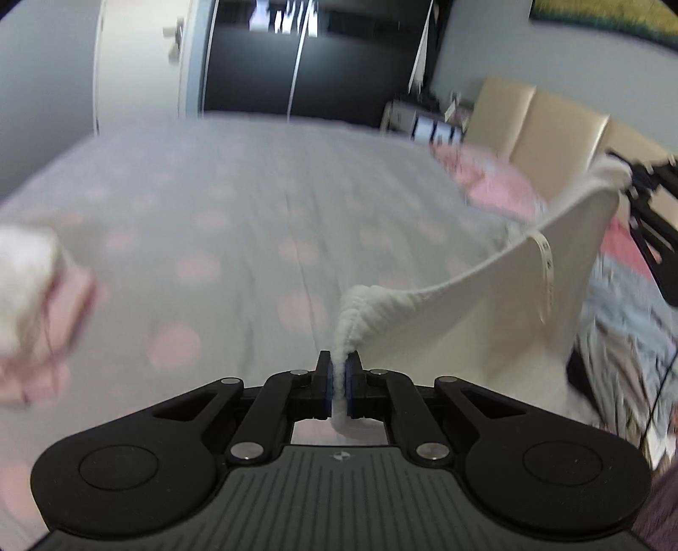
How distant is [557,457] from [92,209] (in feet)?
2.653

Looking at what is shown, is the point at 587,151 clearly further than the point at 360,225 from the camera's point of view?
Yes

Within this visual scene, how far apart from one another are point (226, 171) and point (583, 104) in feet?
4.723

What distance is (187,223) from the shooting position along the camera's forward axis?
0.564 m

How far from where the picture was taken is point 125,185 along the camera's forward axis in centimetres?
64.1

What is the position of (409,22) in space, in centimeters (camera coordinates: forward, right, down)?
(178.1, 52.8, -202.6)

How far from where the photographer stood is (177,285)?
0.433 meters

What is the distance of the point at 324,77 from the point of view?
2.031m

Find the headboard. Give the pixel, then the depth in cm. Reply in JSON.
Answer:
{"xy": [547, 123], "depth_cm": 105.1}

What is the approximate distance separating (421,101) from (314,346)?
2.200 m

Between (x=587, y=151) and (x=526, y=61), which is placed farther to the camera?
(x=526, y=61)

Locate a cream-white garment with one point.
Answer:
(500,310)

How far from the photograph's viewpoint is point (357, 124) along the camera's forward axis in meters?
2.315

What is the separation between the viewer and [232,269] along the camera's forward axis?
487mm

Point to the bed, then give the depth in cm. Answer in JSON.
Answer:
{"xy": [237, 237], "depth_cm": 55.7}

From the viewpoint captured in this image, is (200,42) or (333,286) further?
(200,42)

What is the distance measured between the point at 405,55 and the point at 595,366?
2485mm

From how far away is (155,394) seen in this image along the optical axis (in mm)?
297

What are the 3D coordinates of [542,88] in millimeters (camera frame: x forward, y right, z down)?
(1106, 994, -967)

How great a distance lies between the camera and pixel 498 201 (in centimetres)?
101.9
